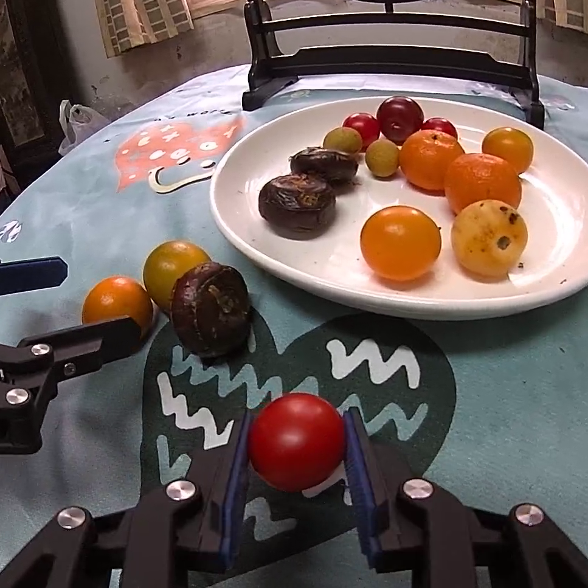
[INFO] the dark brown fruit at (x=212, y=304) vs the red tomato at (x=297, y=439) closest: the red tomato
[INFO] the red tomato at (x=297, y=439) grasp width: 3.0cm
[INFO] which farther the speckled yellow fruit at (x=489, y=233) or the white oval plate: the white oval plate
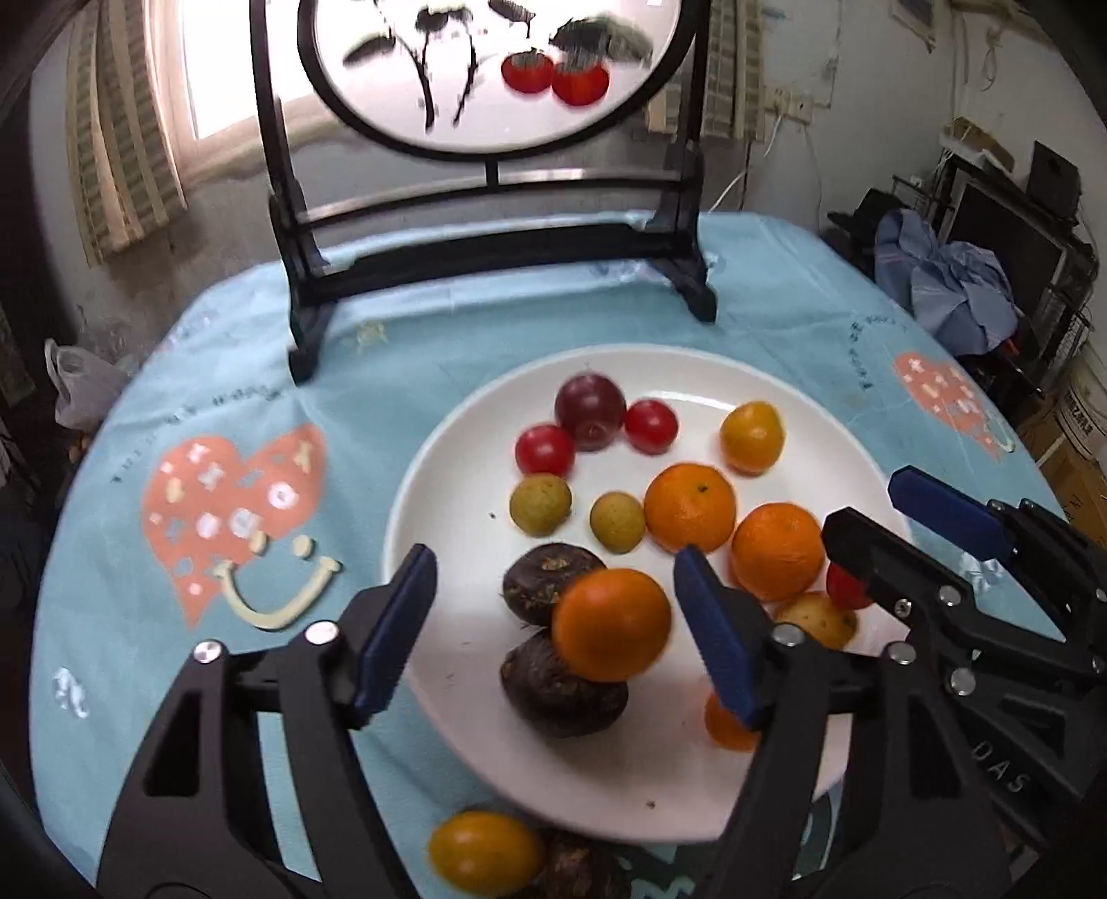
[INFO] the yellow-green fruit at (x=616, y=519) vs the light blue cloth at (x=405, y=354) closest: the yellow-green fruit
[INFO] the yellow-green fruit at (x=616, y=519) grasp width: 2.8cm
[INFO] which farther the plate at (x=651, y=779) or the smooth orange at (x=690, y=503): the smooth orange
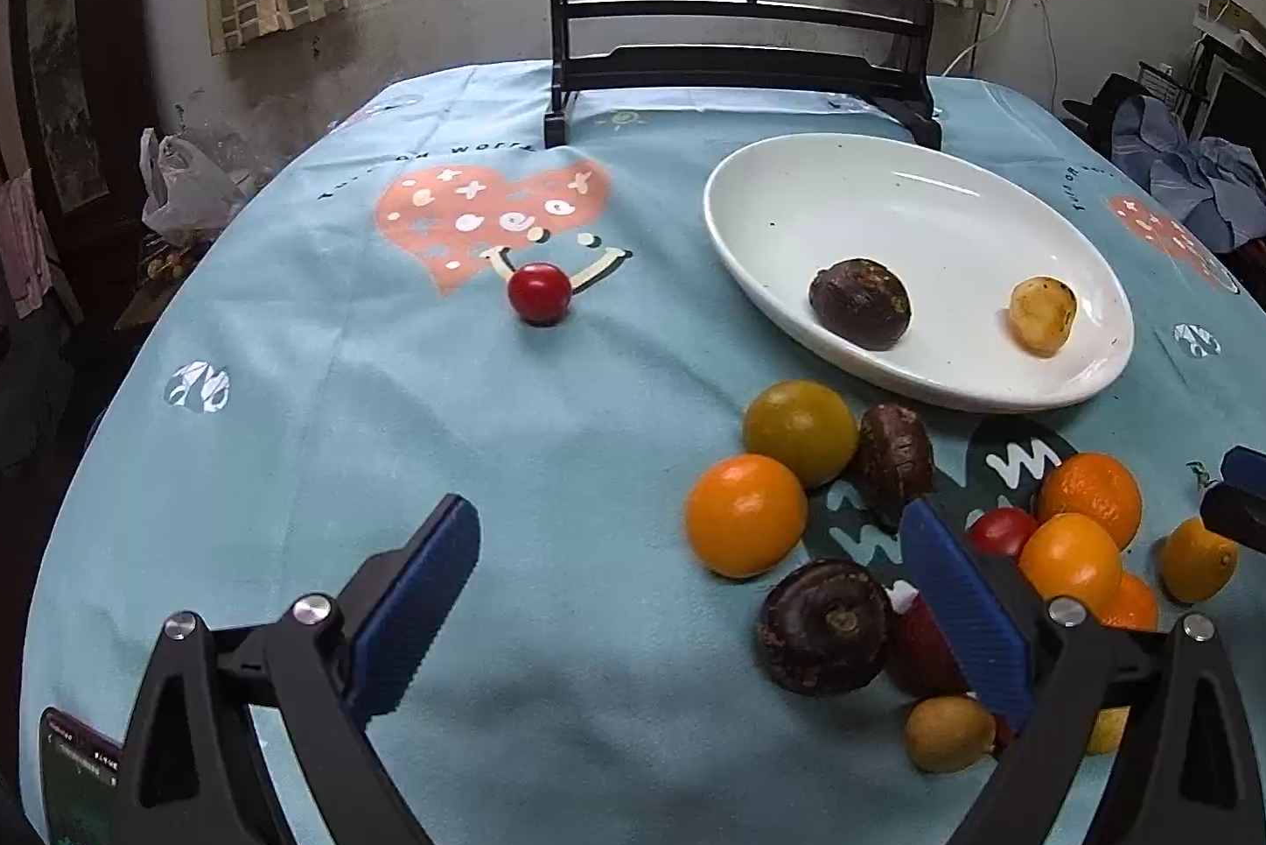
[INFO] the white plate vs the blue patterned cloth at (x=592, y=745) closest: the blue patterned cloth
